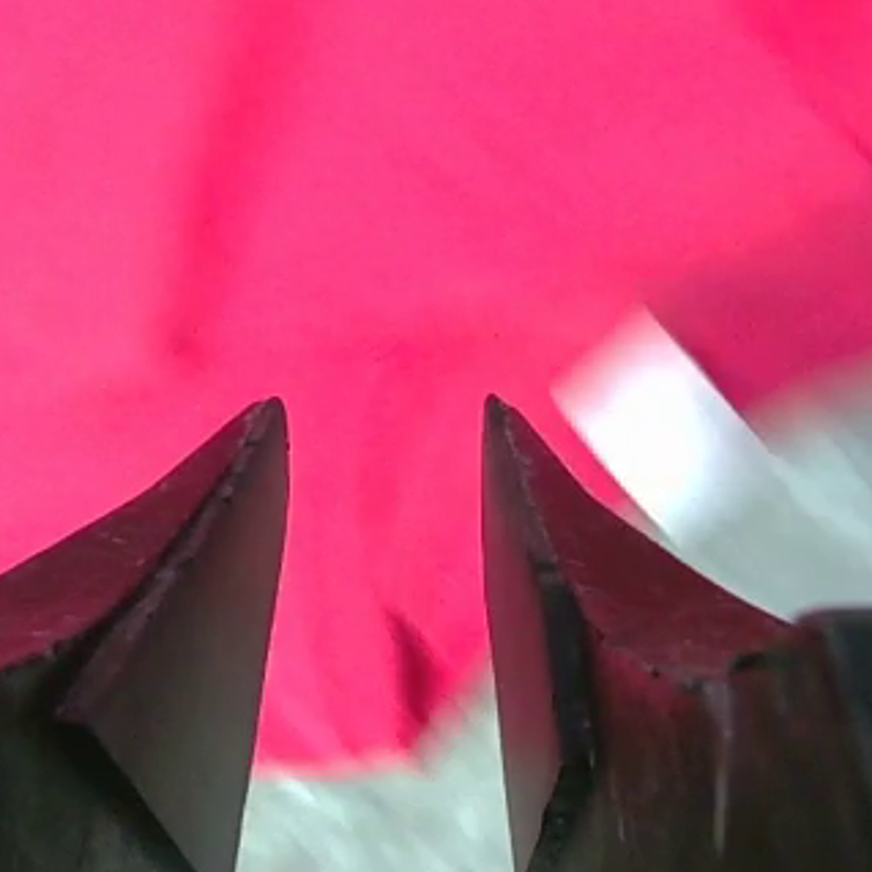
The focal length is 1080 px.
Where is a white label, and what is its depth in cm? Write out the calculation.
Location: (657, 411)
Edge pixels: (609, 475), (714, 388)
Size in pixels = sqrt((714 - 609)^2 + (475 - 388)^2) = 136 px
Actual size: about 2.7 cm
Depth = focal length * actual size / size in pixels = 1080 * 2.7 / 136 = 21.4 cm
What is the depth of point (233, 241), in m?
0.230
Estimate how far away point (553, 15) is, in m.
0.189
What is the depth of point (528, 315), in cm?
21.3
